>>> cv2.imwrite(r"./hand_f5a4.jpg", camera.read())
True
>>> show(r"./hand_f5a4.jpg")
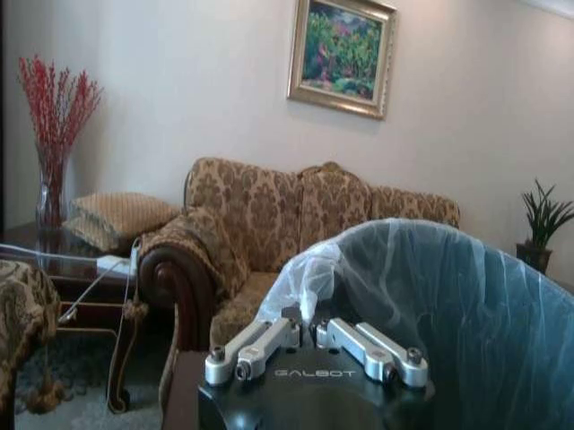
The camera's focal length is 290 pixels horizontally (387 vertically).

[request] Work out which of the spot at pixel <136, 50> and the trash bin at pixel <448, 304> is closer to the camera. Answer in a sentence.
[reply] Of the spot at pixel <136, 50> and the trash bin at pixel <448, 304>, the one in front from the camera's view is the trash bin at pixel <448, 304>.
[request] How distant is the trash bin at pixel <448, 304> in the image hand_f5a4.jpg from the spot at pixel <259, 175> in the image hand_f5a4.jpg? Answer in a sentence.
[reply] The segment joining the spot at pixel <259, 175> in the image hand_f5a4.jpg and the trash bin at pixel <448, 304> in the image hand_f5a4.jpg has a length of 5.7 ft.
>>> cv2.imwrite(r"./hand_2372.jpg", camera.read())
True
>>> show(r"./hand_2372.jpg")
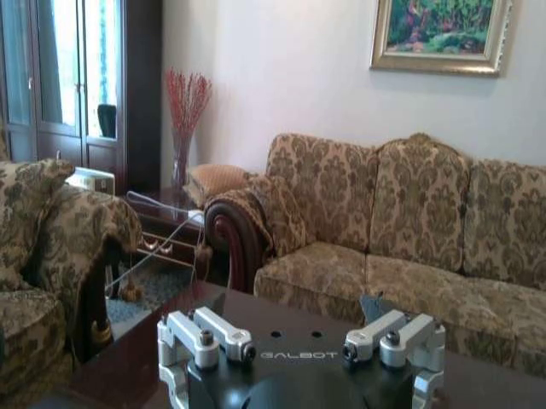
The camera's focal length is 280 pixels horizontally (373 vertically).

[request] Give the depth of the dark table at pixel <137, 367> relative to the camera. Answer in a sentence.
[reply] In camera coordinates, the dark table at pixel <137, 367> has a depth of 2.0 ft.
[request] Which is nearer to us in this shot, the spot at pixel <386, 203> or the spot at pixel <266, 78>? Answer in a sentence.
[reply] Looking at the spot at pixel <386, 203> and the spot at pixel <266, 78>, the camera sits closer to the spot at pixel <386, 203>.
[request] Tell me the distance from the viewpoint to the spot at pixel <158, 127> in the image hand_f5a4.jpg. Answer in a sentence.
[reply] The distance from the camera to the spot at pixel <158, 127> in the image hand_f5a4.jpg is 6.7 ft.
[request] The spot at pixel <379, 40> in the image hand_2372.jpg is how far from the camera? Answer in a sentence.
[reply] The spot at pixel <379, 40> in the image hand_2372.jpg has a depth from the camera of 6.5 ft.
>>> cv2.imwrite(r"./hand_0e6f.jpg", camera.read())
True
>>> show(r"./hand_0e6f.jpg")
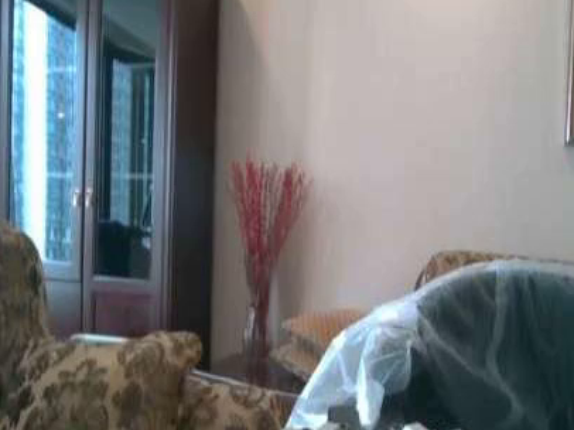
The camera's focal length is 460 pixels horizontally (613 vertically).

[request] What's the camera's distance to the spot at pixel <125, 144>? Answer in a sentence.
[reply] Measured from the camera, the spot at pixel <125, 144> is 7.8 ft away.
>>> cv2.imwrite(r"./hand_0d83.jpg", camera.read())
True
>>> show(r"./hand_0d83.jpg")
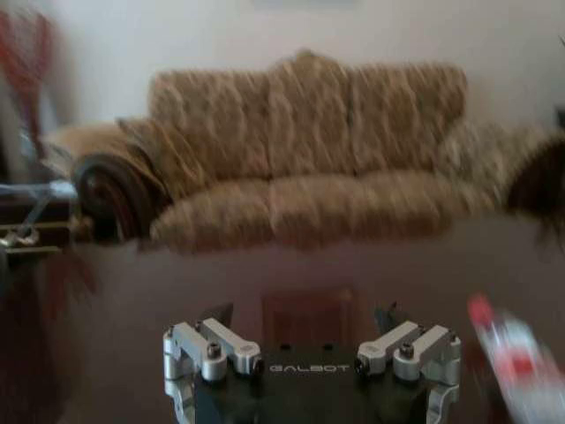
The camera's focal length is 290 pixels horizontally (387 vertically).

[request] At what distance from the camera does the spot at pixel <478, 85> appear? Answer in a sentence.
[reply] From the lens, the spot at pixel <478, 85> is about 7.2 ft away.
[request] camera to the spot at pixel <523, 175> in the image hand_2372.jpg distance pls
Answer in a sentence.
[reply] Measured from the camera, the spot at pixel <523, 175> in the image hand_2372.jpg is 5.2 ft away.
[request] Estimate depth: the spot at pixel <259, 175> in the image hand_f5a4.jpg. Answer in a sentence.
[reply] From the lens, the spot at pixel <259, 175> in the image hand_f5a4.jpg is about 6.5 ft away.
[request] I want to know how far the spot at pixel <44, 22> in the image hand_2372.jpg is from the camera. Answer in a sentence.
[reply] Relative to the camera, the spot at pixel <44, 22> in the image hand_2372.jpg sits at a depth of 7.8 ft.
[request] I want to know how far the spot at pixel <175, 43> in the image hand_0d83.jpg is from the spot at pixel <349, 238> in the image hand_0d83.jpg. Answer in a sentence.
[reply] The direct distance between the spot at pixel <175, 43> in the image hand_0d83.jpg and the spot at pixel <349, 238> in the image hand_0d83.jpg works out to 5.9 ft.
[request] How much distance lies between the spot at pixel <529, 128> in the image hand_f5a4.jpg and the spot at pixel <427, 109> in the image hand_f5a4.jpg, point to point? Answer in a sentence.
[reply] A string stretched from the spot at pixel <529, 128> in the image hand_f5a4.jpg to the spot at pixel <427, 109> in the image hand_f5a4.jpg would measure 3.7 ft.
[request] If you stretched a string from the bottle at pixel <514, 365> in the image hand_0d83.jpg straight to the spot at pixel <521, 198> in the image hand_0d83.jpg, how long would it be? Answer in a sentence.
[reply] The Euclidean distance from the bottle at pixel <514, 365> in the image hand_0d83.jpg to the spot at pixel <521, 198> in the image hand_0d83.jpg measures 4.4 ft.
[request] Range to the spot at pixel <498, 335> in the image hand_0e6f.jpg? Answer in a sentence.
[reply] The camera sees the spot at pixel <498, 335> in the image hand_0e6f.jpg at a depth of 0.8 ft.
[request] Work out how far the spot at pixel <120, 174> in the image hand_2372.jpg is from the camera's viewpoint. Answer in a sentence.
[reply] The distance between the lens and the spot at pixel <120, 174> in the image hand_2372.jpg is 7.5 ft.
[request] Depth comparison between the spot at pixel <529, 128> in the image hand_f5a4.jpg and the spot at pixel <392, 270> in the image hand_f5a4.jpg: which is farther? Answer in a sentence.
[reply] Given the spot at pixel <529, 128> in the image hand_f5a4.jpg and the spot at pixel <392, 270> in the image hand_f5a4.jpg, the farther one from the lens is the spot at pixel <529, 128> in the image hand_f5a4.jpg.
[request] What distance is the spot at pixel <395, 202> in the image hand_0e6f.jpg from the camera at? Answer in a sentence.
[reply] Relative to the camera, the spot at pixel <395, 202> in the image hand_0e6f.jpg sits at a depth of 7.6 ft.
